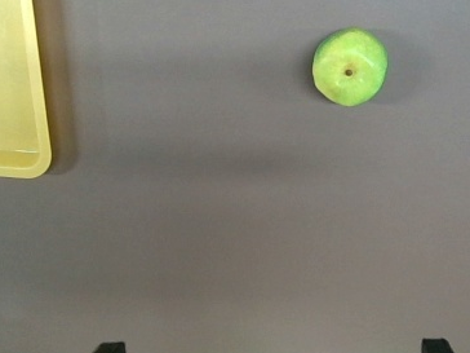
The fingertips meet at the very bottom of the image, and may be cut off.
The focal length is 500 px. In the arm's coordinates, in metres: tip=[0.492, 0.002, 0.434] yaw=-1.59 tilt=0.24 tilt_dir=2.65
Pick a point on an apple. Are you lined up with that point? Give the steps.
Apple: at (349, 66)
Going straight down, the gripper lands at: (335, 98)
Error right in the image ≈ 0.016 m
Error up in the image ≈ 0.044 m
Image right, in the arm's axes = (cos(yaw), sin(yaw)) = (cos(-1.59), sin(-1.59)) = (-0.019, -1.000)
Image up, in the arm's axes = (-sin(yaw), cos(yaw)) = (1.000, -0.019)
Move = error right × image right + error up × image up = 0.016 × (-0.019, -1.000) + 0.044 × (1.000, -0.019) = (0.044, -0.017) m
New position = tip + move = (0.492, 0.002) + (0.044, -0.017) = (0.536, -0.015) m
Distance to move = √(0.044² + (-0.017)²) = 0.047 m
Lined up (within 0.02 m)? 0.047 ≥ 0.02, so no
